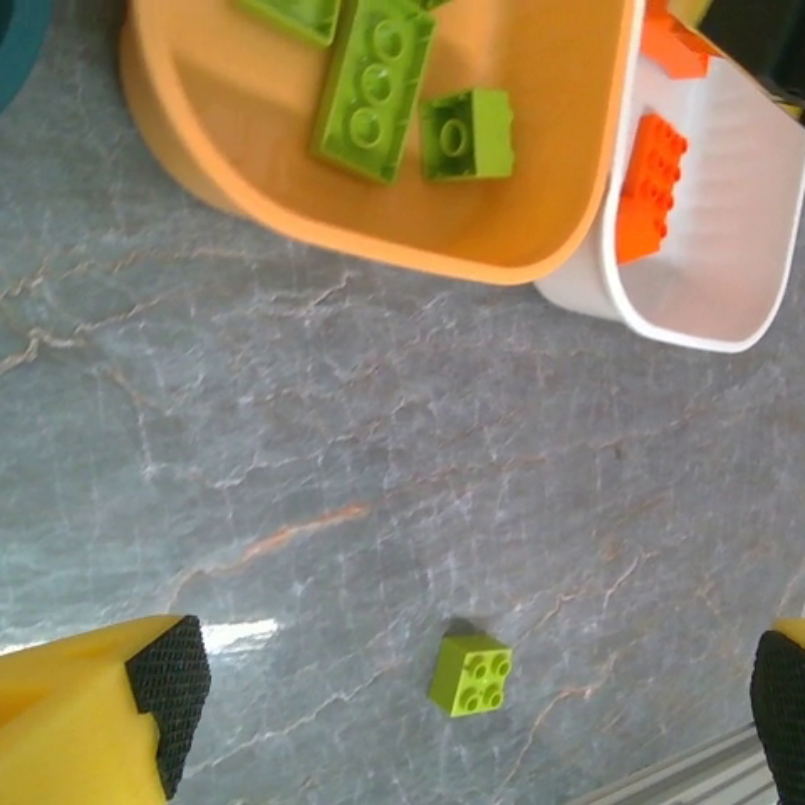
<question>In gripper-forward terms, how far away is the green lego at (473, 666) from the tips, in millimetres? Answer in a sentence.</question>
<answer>In the pointing direction, the distance still to close between the jaws and the green lego at (473, 666) is 155 mm.</answer>
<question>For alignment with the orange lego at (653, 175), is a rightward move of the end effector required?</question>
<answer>Yes.</answer>
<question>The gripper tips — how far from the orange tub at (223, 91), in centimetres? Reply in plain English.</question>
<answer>Straight-line range from the fingertips to the orange tub at (223, 91): 19.7 cm.</answer>
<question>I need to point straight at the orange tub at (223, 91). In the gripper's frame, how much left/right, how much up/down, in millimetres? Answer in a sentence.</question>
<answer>In the tool frame, pointing the fingers straight at the orange tub at (223, 91) calls for a shift of 84 mm left and 71 mm up.</answer>
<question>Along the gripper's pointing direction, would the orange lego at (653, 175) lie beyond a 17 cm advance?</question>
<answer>Yes.</answer>
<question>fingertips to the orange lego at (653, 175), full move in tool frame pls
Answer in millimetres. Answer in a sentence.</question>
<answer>The hand-frame displacement from the fingertips to the orange lego at (653, 175) is 91 mm right, 29 mm up and 302 mm forward.</answer>
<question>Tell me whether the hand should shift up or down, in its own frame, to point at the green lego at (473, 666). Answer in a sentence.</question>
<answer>For pointing at the green lego at (473, 666), the required vertical shift in the tool frame is down.</answer>
